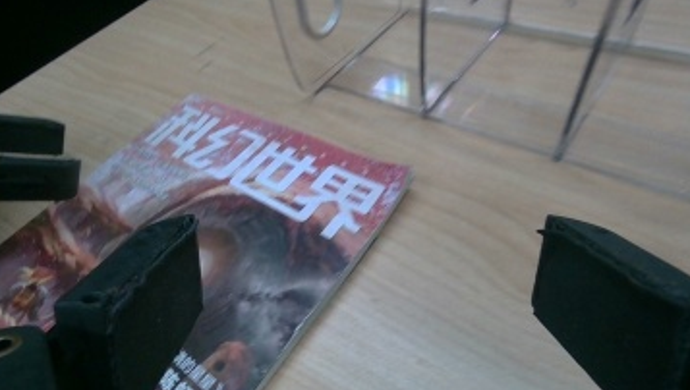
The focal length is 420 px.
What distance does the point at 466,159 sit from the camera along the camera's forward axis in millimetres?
236

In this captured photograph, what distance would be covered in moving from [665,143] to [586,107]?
0.143 ft

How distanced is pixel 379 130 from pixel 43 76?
1.098ft

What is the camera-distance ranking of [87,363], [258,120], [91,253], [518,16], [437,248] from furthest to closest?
[518,16] → [258,120] → [91,253] → [437,248] → [87,363]

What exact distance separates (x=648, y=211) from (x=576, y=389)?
9.4cm

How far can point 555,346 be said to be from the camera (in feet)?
0.54

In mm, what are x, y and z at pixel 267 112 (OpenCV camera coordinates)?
(-54, -57, 291)

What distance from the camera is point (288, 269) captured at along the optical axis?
195 mm

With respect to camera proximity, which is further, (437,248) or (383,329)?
(437,248)

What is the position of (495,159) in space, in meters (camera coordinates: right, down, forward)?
(0.082, -0.019, 0.232)

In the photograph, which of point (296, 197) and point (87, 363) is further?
point (296, 197)

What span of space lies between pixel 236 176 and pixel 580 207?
0.18m

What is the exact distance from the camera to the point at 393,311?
0.18 meters

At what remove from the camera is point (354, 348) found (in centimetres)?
17.7

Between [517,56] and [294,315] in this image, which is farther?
[517,56]

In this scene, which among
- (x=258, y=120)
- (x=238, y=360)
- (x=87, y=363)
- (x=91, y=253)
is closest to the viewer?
(x=87, y=363)

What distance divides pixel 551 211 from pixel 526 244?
2.4 centimetres

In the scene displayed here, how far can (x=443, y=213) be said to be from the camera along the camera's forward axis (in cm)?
21.4

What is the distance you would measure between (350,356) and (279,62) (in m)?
0.24

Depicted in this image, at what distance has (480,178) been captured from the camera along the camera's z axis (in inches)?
8.87

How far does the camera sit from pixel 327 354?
17.7cm

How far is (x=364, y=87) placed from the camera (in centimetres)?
29.1

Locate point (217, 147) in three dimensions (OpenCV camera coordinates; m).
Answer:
(-0.080, -0.030, 0.262)
